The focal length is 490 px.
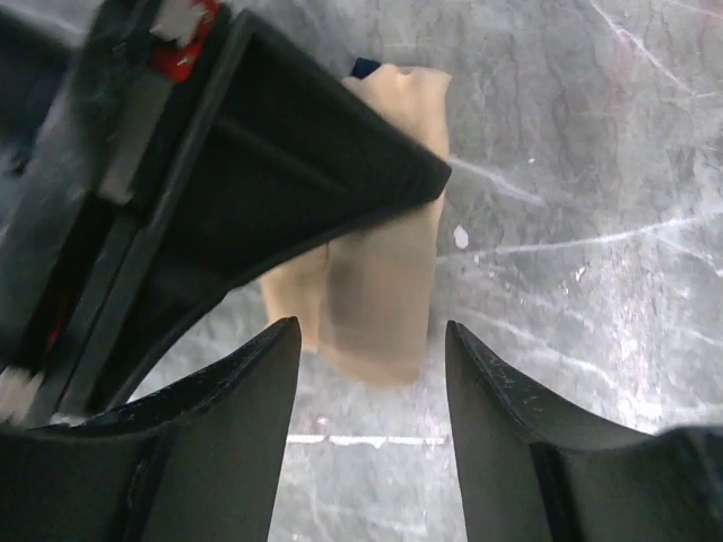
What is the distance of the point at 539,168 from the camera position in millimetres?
175

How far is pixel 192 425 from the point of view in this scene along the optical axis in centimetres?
7.3

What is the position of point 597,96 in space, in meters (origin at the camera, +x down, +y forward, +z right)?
(-0.062, 0.168, 0.084)

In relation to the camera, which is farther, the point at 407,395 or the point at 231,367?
the point at 407,395

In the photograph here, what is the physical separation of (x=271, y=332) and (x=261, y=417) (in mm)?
27

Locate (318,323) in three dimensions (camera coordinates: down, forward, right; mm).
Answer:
(20, 183, -16)

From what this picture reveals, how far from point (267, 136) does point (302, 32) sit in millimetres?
81

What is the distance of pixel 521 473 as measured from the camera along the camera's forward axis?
62mm

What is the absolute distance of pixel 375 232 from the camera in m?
0.16

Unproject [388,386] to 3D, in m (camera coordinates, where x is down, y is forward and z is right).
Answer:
(0.040, 0.169, 0.009)

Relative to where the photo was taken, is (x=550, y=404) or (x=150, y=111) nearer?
(x=550, y=404)

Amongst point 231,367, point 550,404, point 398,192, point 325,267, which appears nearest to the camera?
point 550,404

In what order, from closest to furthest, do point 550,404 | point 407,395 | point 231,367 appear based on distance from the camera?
point 550,404
point 231,367
point 407,395

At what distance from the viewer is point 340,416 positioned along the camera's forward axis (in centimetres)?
20.7

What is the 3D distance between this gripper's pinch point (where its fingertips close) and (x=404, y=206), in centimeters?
4.1

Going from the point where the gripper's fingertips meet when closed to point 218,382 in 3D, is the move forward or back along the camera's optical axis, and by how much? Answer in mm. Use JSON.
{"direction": "back", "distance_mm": 55}

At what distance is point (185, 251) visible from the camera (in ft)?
0.41

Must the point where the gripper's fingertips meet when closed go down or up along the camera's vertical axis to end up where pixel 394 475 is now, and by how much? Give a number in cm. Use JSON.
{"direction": "down", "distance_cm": 6.9}

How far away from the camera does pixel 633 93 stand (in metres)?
0.17

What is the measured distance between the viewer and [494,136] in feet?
0.58

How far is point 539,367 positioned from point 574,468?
0.15 metres

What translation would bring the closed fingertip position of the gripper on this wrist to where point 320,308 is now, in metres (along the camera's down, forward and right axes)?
(-0.004, 0.033, -0.018)

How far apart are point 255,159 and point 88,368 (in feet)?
0.20

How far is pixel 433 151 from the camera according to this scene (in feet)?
0.56

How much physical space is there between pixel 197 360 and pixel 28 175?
0.441ft

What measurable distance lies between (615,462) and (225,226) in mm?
108

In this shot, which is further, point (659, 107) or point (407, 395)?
point (407, 395)
